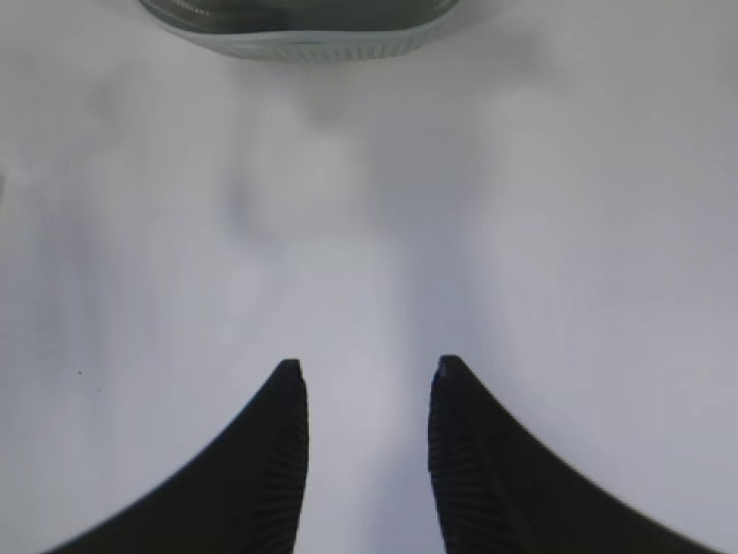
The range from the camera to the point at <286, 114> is 0.32 meters.
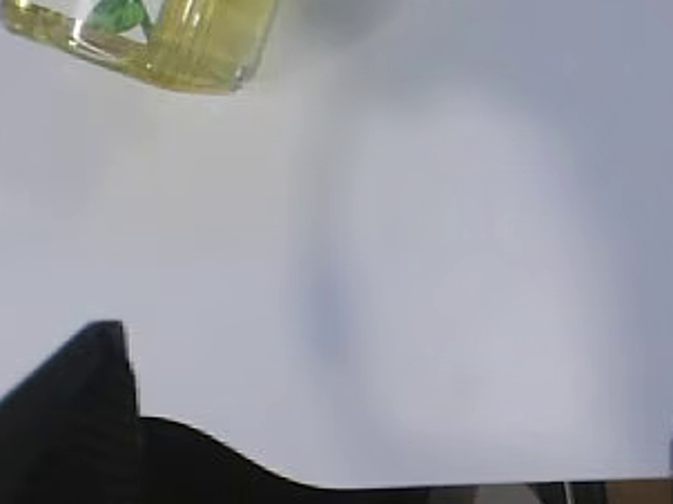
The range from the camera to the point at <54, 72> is 0.34 meters.
